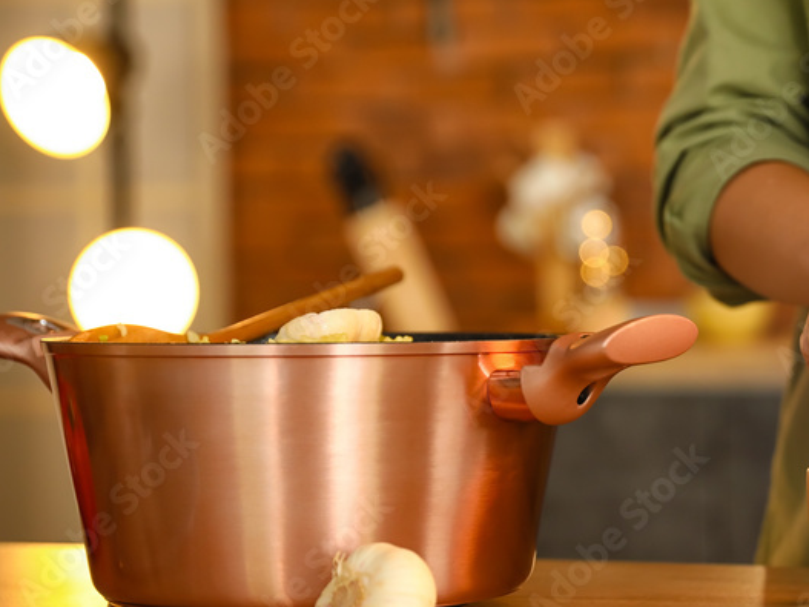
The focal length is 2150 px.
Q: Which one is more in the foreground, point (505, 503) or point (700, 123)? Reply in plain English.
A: That's point (505, 503).
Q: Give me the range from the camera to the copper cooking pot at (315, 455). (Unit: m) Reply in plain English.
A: 1.006 meters from the camera.
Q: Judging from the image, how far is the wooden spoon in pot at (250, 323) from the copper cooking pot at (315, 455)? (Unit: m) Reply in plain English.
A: That's roughly 0.101 meters.
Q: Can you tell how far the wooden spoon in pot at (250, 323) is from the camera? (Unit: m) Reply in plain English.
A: Approximately 1.072 meters.
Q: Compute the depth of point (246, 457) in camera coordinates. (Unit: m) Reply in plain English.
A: It's roughly 1.001 meters from the lens.
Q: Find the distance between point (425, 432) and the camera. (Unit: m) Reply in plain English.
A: It's about 1.023 meters away.
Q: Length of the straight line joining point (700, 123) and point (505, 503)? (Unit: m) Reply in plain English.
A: Best guess: 0.421 meters.
